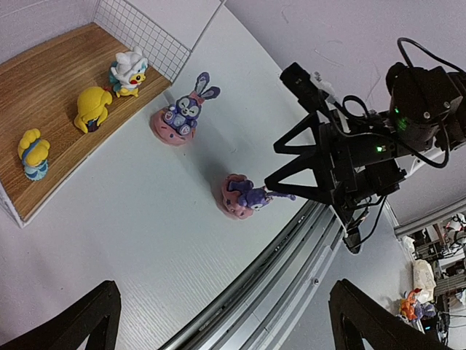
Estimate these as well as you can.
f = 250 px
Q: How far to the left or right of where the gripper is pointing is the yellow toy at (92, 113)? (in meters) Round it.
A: Estimate: 0.14 meters left.
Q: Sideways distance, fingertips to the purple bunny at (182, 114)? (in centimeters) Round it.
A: I'd say 6 centimeters left.
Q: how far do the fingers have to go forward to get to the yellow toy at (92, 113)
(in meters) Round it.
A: The yellow toy at (92, 113) is 0.17 meters ahead.
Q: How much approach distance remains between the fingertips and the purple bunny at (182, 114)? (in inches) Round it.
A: 11 inches from the fingertips.
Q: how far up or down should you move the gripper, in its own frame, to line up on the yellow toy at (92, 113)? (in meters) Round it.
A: Go 0.04 meters up.
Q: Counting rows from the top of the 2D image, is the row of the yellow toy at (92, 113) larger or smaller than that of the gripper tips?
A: The row number is smaller for the yellow toy at (92, 113).
